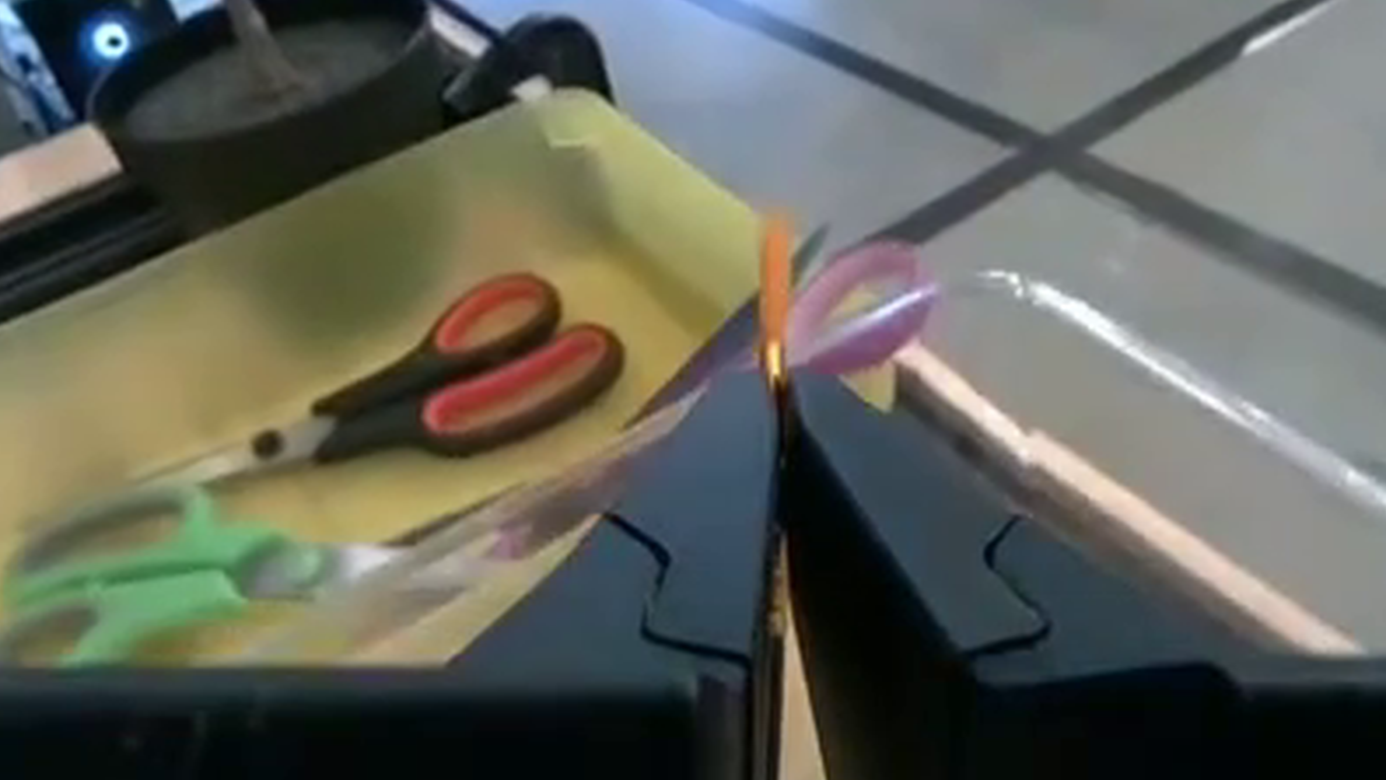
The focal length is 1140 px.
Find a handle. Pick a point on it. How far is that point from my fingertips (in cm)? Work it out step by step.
Where the fingertips would meet: at (803, 435), depth ≈ 10.9 cm
Handle: at (491, 330), depth ≈ 39.1 cm
Forward = object depth - fingertip depth = 39.1 - 10.9 = 28.2 cm
Right of the fingertips ≈ -7.9 cm
Down from the fingertips ≈ 1.2 cm
Total distance = √(forward² + right² + down²) = √(28.2² + (-7.9)² + 1.2²) = 29.3 cm
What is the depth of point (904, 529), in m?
0.075
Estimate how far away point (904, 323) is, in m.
0.249
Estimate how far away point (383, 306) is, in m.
0.404
